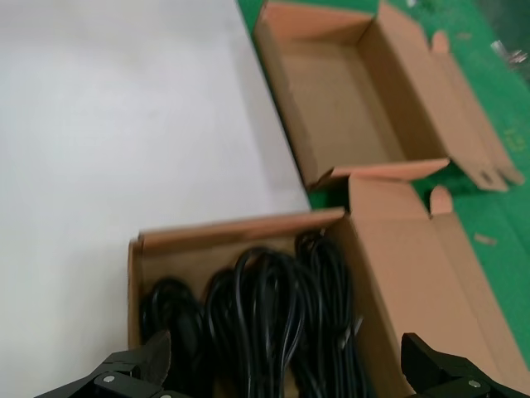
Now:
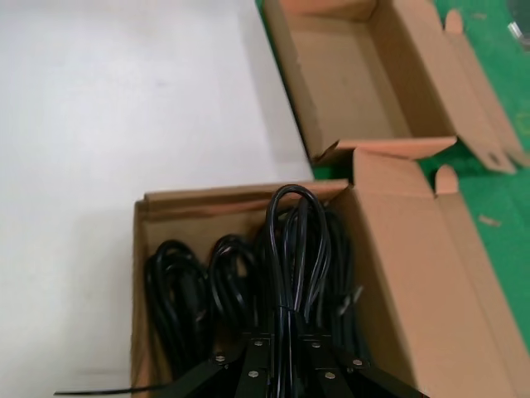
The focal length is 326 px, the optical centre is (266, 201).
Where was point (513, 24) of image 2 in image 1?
[498, 42]
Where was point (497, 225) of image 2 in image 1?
[492, 244]
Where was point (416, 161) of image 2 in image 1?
[411, 182]
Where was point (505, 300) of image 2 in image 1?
[505, 321]
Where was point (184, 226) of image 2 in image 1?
[180, 261]
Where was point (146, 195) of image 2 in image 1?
[140, 234]
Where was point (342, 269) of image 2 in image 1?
[341, 300]
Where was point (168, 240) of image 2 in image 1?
[164, 277]
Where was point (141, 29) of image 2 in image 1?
[133, 60]
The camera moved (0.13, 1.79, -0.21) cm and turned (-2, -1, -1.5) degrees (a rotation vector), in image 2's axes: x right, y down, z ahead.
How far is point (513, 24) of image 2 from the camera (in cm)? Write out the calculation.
In image 1: (498, 42)
Lens distortion: small
Corrected for the turn = (498, 42) rotated by (2, 1, 1.5) degrees = (515, 32)
Shift in y = 32 - 24 = 8 px, too small to triangulate
Depth by eye ≈ 66.2 cm
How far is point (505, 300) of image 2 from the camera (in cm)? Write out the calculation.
In image 1: (505, 321)
Lens distortion: small
Corrected for the turn = (505, 321) rotated by (2, 1, 1.5) degrees = (508, 316)
Shift in y = 316 - 300 = 16 px
Pixels from centre = 316 - 201 = 115 px
Depth = (focal length * move down - pixels from centre * move ahead) / shift = (326 * 1.79 - 115 * (-0.21)) / 16 = (583.54 - (-24.15)) / 16 = 607.69 / 16 = 38.0 cm
